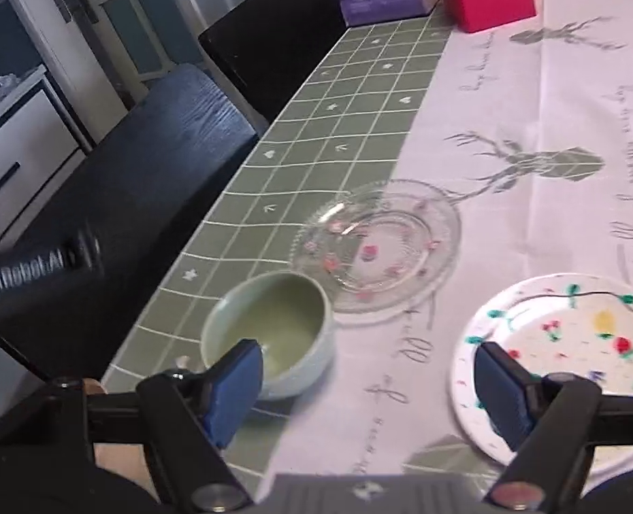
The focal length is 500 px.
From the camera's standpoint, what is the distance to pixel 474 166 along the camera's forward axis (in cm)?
45.7

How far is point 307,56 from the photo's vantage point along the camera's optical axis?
77.5 cm

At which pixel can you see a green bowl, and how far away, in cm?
[269, 322], 39.3 cm

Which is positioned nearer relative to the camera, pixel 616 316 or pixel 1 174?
pixel 616 316

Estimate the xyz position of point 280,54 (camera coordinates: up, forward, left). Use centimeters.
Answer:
(30.9, 74.0, 5.9)

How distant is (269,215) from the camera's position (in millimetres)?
522

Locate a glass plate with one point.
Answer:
(378, 244)

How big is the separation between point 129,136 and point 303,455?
16.45 inches

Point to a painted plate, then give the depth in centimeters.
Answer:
(565,356), 29.2 centimeters

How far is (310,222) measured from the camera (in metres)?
0.487

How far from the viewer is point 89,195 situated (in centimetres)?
51.8

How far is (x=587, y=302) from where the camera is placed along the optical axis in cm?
30.9

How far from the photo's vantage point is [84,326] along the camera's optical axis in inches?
18.47

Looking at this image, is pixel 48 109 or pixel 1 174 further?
pixel 48 109

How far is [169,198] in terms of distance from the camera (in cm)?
58.5

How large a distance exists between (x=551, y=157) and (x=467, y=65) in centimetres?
22.7

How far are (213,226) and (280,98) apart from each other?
0.280 m

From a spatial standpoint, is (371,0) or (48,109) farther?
(48,109)

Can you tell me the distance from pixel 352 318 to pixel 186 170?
32.3 cm

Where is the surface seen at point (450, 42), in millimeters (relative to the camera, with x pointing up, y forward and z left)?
(302, 654, -185)
